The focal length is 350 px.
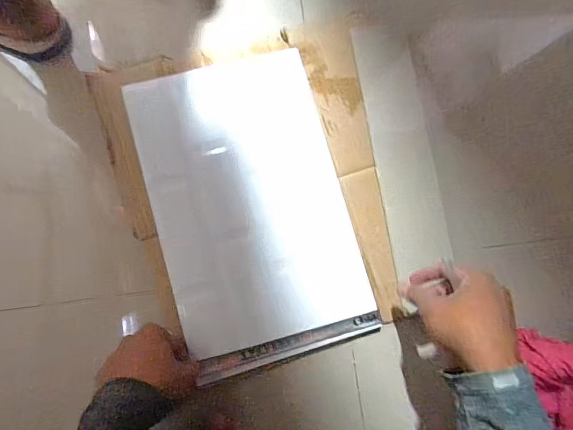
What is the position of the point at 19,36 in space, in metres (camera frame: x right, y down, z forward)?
(-0.341, -0.228, 0.419)

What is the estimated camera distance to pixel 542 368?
454mm

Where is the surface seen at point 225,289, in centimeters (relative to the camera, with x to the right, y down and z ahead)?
(-7.9, 9.6, 44.7)

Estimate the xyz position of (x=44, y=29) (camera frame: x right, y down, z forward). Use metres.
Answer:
(-0.311, -0.238, 0.426)

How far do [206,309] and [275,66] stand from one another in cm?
34.3

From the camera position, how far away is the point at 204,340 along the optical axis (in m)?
0.43

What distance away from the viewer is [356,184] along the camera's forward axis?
49.6 centimetres

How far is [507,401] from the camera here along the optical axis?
1.026ft

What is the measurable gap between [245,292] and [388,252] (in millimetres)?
203

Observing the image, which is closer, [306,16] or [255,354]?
[255,354]

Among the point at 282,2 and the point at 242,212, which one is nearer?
the point at 242,212

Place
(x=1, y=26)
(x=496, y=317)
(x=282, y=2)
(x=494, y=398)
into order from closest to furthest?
(x=494, y=398) → (x=496, y=317) → (x=1, y=26) → (x=282, y=2)

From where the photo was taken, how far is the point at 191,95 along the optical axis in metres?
0.47

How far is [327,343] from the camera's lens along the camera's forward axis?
46.8 cm

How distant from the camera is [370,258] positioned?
0.50 metres

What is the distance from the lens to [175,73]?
471mm

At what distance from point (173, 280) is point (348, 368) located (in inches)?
10.27

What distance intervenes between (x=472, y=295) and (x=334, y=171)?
0.22 metres

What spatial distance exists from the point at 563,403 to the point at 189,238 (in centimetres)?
48.8

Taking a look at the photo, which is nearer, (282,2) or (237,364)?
(237,364)

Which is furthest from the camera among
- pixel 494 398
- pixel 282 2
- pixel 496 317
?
pixel 282 2

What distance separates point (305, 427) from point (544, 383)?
11.59 inches

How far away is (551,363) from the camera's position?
44.7 cm
